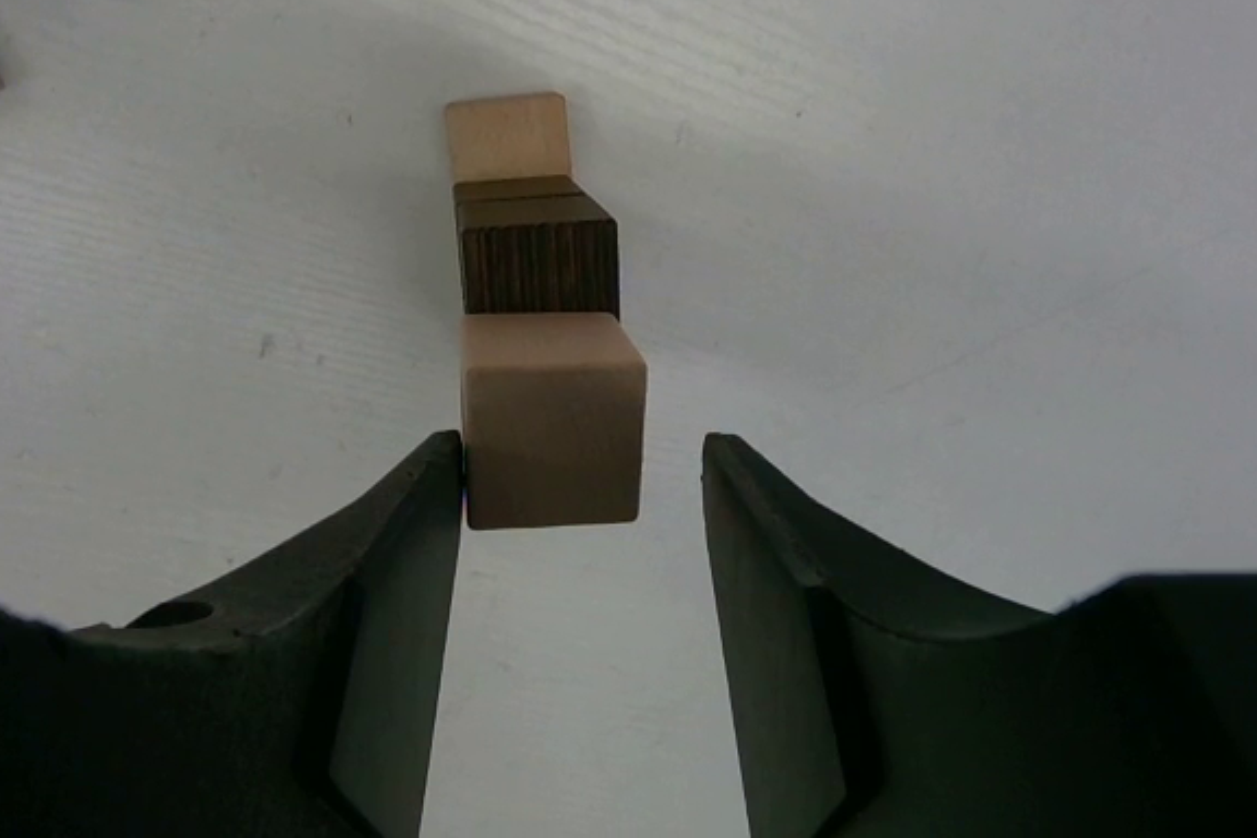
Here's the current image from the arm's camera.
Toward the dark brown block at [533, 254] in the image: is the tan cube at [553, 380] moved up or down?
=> up
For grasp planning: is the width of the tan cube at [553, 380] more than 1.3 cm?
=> yep
